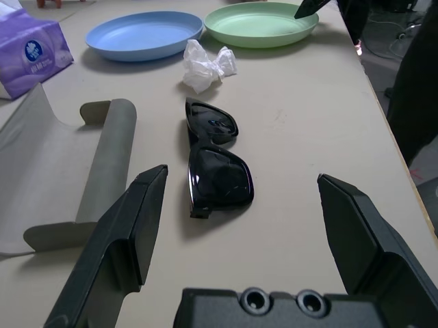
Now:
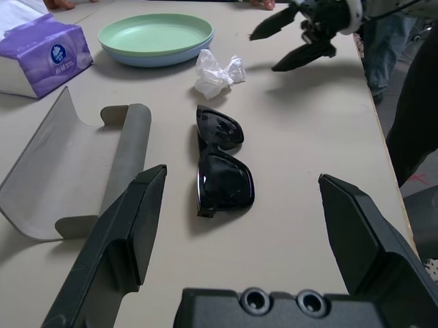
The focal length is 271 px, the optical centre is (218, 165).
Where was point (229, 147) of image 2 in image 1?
[223, 141]
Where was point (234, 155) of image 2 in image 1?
[229, 149]
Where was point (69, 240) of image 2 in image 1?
[42, 253]
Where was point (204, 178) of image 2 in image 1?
[197, 175]
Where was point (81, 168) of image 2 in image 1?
[59, 171]
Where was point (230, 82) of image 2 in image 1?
[221, 73]
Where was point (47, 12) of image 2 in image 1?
[20, 7]
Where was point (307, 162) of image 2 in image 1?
[309, 154]
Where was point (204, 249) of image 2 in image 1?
[199, 255]
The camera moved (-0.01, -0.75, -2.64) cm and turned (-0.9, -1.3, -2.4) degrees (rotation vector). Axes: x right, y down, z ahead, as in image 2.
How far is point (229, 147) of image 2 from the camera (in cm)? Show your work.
Match in image 1: (223, 141)
Lens distortion: small
Without the rotation = (223, 141) rotated by (0.9, 1.3, 2.4) degrees = (230, 137)
Shift in y = 137 - 147 = -10 px
Pixels from centre = 137 - 165 = -28 px
Depth = (focal length * move down - pixels from centre * move ahead) / shift = (271 * (-0.75) - (-28) * (-2.64)) / (-10) = (-203.25 - 73.92) / (-10) = -277.17 / (-10) = 27.7 cm
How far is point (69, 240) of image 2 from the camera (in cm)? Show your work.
Match in image 1: (42, 253)
Lens distortion: small
Without the rotation = (42, 253) rotated by (0.9, 1.3, 2.4) degrees = (48, 240)
Shift in x = 48 - 69 = -21 px
Pixels from centre = 48 - 218 = -170 px
Depth = (focal length * move right - pixels from centre * move ahead) / shift = (271 * (-0.01) - (-170) * (-2.64)) / (-21) = (-2.71 - 448.8) / (-21) = -451.51 / (-21) = 21.5 cm
